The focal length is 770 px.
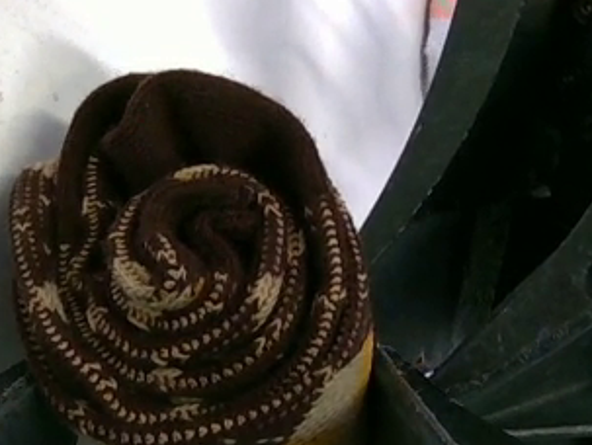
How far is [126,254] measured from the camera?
112mm

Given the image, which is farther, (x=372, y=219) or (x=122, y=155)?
(x=372, y=219)

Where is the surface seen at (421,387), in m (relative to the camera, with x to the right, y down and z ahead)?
(0.019, 0.025, 0.117)

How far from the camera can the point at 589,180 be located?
16.9cm

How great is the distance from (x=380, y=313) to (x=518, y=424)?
1.56 inches

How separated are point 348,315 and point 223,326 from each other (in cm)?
2.0

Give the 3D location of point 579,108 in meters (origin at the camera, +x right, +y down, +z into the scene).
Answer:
(0.060, -0.024, 0.168)

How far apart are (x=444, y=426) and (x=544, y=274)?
0.053 m

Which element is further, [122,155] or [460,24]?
[460,24]

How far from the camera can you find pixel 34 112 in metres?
0.150

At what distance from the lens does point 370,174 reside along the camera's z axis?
350 mm

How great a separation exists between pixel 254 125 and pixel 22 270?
0.044 m

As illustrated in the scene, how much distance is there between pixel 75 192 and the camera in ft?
0.411

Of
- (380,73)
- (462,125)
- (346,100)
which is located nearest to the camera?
(462,125)

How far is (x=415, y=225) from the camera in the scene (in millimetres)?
171

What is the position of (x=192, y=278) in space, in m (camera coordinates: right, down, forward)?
(-0.015, 0.008, 0.108)

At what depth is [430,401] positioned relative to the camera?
110 mm

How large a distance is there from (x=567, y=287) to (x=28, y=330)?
9.3 centimetres

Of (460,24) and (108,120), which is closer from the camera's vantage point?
(108,120)

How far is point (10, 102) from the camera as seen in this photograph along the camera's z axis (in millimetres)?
144

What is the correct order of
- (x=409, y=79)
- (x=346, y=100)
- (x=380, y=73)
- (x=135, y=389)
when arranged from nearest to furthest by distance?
1. (x=135, y=389)
2. (x=346, y=100)
3. (x=380, y=73)
4. (x=409, y=79)

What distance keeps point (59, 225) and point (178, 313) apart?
30 millimetres

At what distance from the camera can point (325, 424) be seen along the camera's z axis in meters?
0.118
